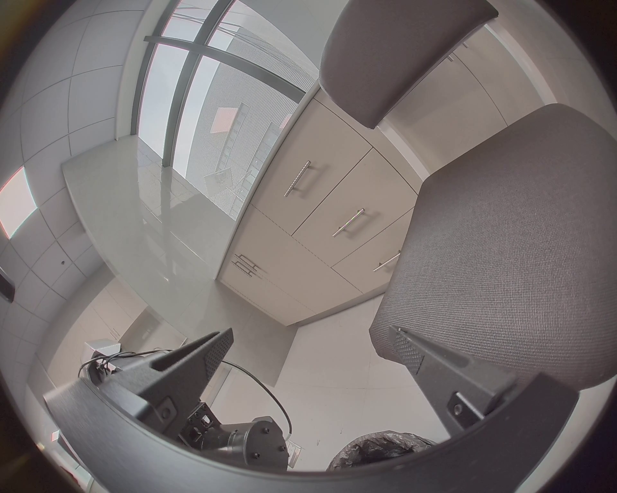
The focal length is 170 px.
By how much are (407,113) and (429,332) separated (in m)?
0.499

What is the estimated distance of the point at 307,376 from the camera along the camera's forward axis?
81.0 centimetres

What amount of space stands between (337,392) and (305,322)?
26.87 inches

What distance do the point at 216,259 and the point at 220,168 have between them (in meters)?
0.746

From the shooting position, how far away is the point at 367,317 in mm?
791

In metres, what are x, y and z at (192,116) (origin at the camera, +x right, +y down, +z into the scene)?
(-0.936, -1.048, 0.955)

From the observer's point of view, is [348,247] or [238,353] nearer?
[348,247]

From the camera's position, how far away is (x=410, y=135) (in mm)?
355

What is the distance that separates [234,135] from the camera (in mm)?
987

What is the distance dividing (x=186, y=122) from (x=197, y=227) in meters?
0.924

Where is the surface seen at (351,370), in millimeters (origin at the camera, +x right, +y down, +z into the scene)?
(192, 548, 625)

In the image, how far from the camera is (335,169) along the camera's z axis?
18.88 inches

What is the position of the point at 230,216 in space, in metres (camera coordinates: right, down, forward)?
(-0.744, -0.289, 1.504)

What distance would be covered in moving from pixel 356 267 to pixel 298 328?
0.910 meters

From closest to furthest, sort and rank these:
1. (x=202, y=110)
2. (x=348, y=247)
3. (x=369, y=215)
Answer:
1. (x=369, y=215)
2. (x=348, y=247)
3. (x=202, y=110)

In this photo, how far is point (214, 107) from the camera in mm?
871

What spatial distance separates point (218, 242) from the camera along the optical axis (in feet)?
4.318

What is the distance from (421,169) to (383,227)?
0.854 ft

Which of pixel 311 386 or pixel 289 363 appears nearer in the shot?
pixel 311 386

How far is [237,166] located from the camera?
114.0 cm

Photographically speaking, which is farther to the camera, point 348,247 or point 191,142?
point 191,142

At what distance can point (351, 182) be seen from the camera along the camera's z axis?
0.489 metres

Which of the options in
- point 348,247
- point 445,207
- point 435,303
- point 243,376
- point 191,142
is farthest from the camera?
point 243,376
